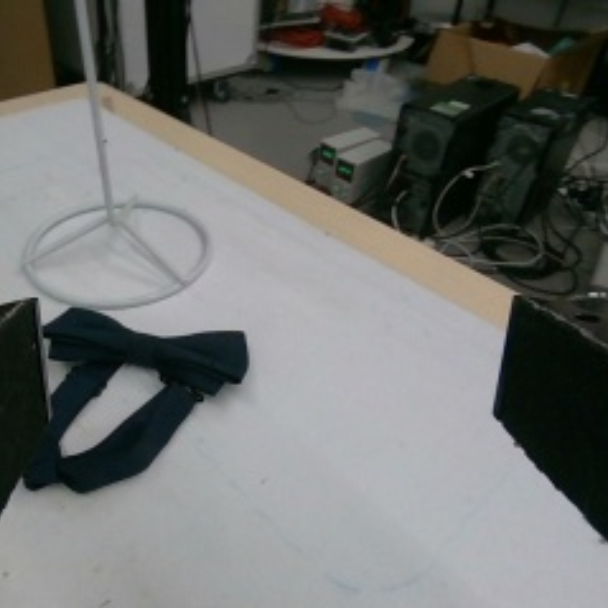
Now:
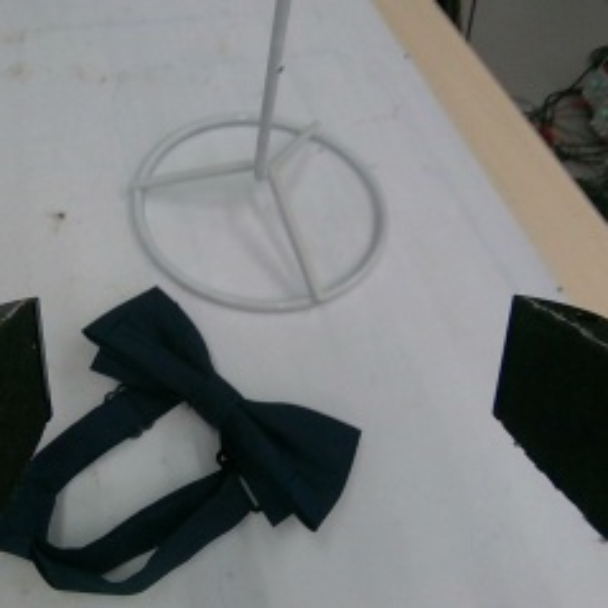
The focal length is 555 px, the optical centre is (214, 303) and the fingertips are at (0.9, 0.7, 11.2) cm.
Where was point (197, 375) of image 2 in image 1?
[128, 336]
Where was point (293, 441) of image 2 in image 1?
[205, 349]
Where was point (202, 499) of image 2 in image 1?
[159, 402]
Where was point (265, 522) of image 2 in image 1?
[208, 404]
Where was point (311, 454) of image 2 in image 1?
[219, 352]
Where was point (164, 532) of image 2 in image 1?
[145, 428]
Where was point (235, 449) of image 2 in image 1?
[170, 368]
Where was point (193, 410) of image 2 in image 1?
[132, 366]
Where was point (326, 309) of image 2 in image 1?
[191, 287]
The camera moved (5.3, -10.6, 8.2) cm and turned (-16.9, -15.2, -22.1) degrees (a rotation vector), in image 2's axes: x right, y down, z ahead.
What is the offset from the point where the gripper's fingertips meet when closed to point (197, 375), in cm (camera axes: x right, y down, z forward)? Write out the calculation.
Same point in image 1: (128, 336)
Lens distortion: small
With the camera's turn undone = (128, 336) rotated by (16.9, 15.2, 22.1) degrees = (299, 166)
Shift in y = 166 - 375 = -209 px
Pixels from centre = 166 - 303 = -137 px
Depth = (focal length * move down - pixels from centre * move ahead) / shift = (555 * (-10.6) - (-137) * 8.2) / (-209) = (-5883 - (-1123.4)) / (-209) = -4759.6 / (-209) = 22.8 cm
Right of the camera = (x - centre x) * depth / focal length = (197 - 214) * 22.8 / 555 = -0.7 cm
Down from the camera = (y - centre y) * depth / focal length = (375 - 303) * 22.8 / 555 = 3.0 cm
Offset = (right, down, depth) - fingertips = (-0.7, 3.0, 22.8) - (0.9, 0.7, 11.2) = (-1.6, 2.3, 11.6) cm
Between the fingers? no
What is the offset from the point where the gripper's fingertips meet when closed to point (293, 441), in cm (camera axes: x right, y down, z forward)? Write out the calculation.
Same point in image 1: (205, 349)
Lens distortion: small
With the camera's turn undone = (205, 349) rotated by (16.9, 15.2, 22.1) degrees = (369, 208)
Shift in y = 208 - 441 = -233 px
Pixels from centre = 208 - 303 = -95 px
Depth = (focal length * move down - pixels from centre * move ahead) / shift = (555 * (-10.6) - (-95) * 8.2) / (-233) = (-5883 - (-779)) / (-233) = -5104 / (-233) = 21.9 cm
Right of the camera = (x - centre x) * depth / focal length = (293 - 214) * 21.9 / 555 = 3.1 cm
Down from the camera = (y - centre y) * depth / focal length = (441 - 303) * 21.9 / 555 = 5.4 cm
Offset = (right, down, depth) - fingertips = (3.1, 5.4, 21.9) - (0.9, 0.7, 11.2) = (2.2, 4.7, 10.7) cm
Between the fingers? no
